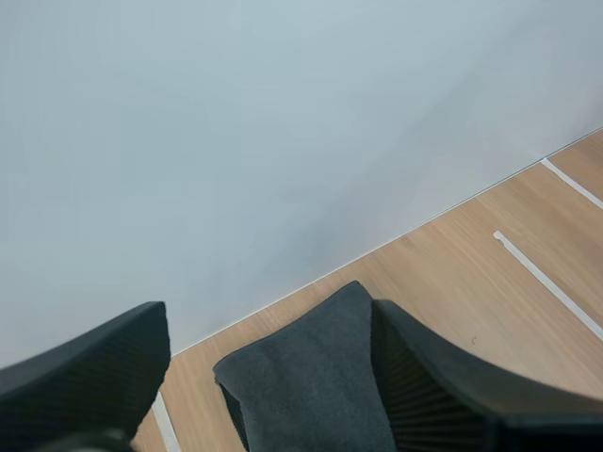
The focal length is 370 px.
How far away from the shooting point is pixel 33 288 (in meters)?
0.210

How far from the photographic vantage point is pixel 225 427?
34.9 cm

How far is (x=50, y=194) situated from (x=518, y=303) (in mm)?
456

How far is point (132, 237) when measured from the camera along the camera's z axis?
0.726ft

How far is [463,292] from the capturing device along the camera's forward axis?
0.430m

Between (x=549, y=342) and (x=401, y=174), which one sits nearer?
(x=401, y=174)

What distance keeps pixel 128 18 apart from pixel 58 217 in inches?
4.16

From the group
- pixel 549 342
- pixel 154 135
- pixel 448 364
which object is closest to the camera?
pixel 448 364

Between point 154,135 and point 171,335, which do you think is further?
point 171,335

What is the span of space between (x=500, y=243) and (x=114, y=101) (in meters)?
0.463

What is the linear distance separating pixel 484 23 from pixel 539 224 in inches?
13.25

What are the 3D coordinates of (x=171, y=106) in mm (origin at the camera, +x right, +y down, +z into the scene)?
(-63, -54, 169)

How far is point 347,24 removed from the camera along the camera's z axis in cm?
18.6

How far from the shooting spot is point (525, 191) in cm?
51.7

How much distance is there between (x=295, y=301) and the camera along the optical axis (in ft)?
1.391

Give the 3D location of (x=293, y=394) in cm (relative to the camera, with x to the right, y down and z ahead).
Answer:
(-1.4, 17.0, 36.5)

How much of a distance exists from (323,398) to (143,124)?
307 millimetres

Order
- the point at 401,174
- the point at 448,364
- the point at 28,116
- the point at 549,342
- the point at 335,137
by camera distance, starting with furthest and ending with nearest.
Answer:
the point at 549,342 > the point at 401,174 > the point at 335,137 > the point at 28,116 > the point at 448,364

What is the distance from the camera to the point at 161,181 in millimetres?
200

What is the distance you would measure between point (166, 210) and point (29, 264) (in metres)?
0.075

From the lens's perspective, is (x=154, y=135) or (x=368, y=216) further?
(x=368, y=216)

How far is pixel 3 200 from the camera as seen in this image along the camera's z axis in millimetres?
160

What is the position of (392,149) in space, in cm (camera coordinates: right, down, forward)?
(7.0, -6.2, 30.4)
